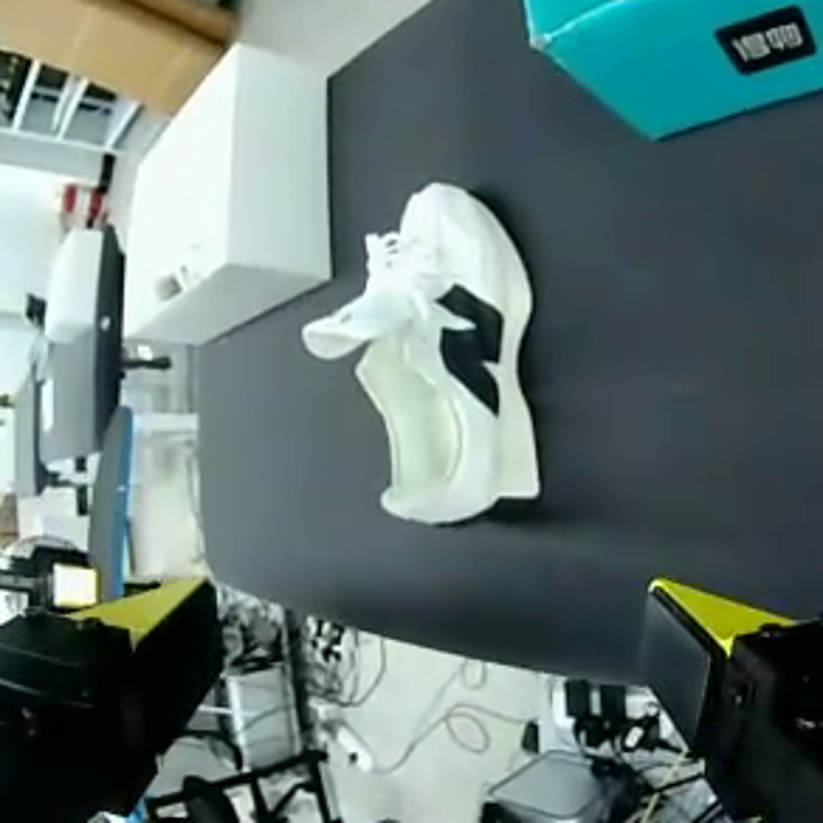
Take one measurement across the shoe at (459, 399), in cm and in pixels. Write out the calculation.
Actual size ≈ 24.2 cm
Edge pixels: (381, 236), (508, 500)
Apparent size = √((508 - 381)² + (500 - 236)²) = 293 px
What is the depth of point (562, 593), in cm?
45.1
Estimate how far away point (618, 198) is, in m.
0.435
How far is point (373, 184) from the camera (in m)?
0.647
